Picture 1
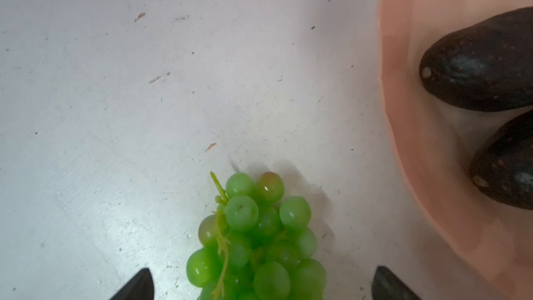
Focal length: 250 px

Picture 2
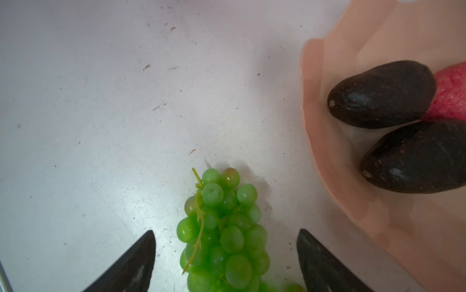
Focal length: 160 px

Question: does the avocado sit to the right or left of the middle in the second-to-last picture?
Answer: right

